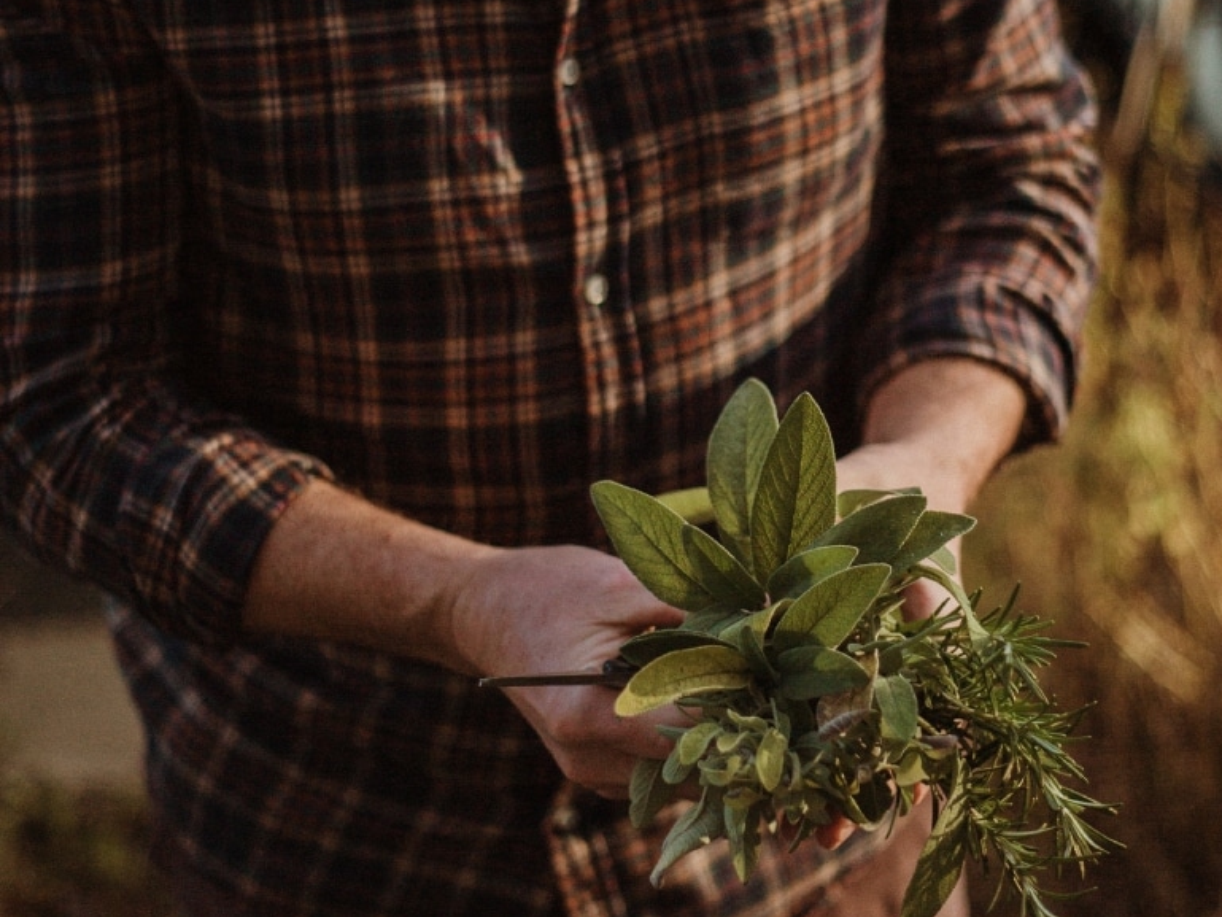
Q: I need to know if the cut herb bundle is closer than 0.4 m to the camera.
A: no
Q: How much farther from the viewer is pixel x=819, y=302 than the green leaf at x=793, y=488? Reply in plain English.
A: Along the optical axis, pixel x=819, y=302 is offset behind the green leaf at x=793, y=488 by 0.4 m.
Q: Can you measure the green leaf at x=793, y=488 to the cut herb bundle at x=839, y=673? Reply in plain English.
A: As the crow flies, the green leaf at x=793, y=488 to the cut herb bundle at x=839, y=673 is 0.1 m.
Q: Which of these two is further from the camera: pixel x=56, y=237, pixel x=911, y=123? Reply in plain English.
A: Looking at pixel x=56, y=237 and pixel x=911, y=123, the one further back is pixel x=911, y=123.
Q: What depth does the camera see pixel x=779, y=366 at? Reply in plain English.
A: Along the camera's viewing axis, pixel x=779, y=366 is 1.3 m out.
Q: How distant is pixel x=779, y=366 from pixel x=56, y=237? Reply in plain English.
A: The straight-line distance between pixel x=56, y=237 and pixel x=779, y=366 is 0.4 m.
